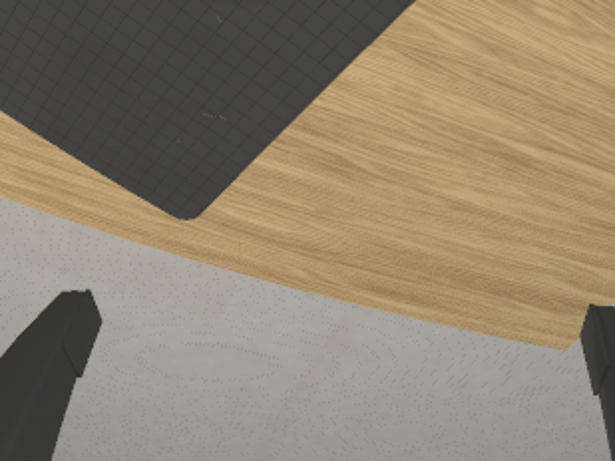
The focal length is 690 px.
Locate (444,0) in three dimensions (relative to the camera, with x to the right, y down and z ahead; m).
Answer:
(0.078, -0.131, 0.375)

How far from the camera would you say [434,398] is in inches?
83.18

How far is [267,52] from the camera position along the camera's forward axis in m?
0.405

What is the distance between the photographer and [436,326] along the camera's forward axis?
1.843 m

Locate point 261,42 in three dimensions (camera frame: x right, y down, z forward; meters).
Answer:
(-0.028, -0.111, 0.400)

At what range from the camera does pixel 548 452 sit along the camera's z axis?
95.17 inches

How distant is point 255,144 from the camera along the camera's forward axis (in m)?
0.455

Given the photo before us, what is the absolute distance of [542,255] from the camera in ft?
1.724

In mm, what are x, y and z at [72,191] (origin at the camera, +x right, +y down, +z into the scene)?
(-175, -25, 496)

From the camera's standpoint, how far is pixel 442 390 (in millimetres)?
2079

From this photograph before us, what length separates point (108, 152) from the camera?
0.466 m

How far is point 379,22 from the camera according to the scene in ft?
1.270
